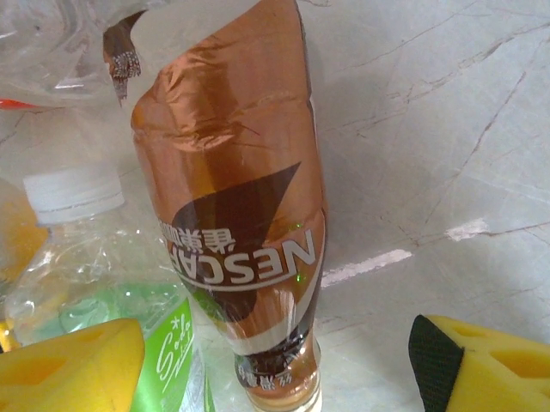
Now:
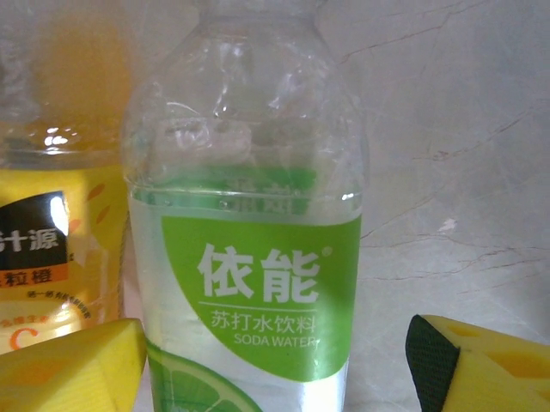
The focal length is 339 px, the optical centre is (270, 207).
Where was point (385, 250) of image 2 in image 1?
hidden
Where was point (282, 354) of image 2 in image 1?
out of view
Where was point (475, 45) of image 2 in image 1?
hidden
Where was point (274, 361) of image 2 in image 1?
out of view
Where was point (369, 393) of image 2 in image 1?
out of view
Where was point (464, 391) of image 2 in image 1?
on the gripper
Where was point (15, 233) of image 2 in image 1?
out of view
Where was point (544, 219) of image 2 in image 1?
[352, 293]
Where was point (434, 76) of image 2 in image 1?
hidden
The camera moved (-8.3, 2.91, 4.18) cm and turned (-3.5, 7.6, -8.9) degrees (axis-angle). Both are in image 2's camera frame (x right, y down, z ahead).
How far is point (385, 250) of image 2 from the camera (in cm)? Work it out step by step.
Match in image 1: hidden, so can't triangulate
Estimated depth ≈ 12.5 cm
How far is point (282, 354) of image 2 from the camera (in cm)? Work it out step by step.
Match in image 1: out of view, so can't triangulate
Estimated depth ≈ 8.0 cm
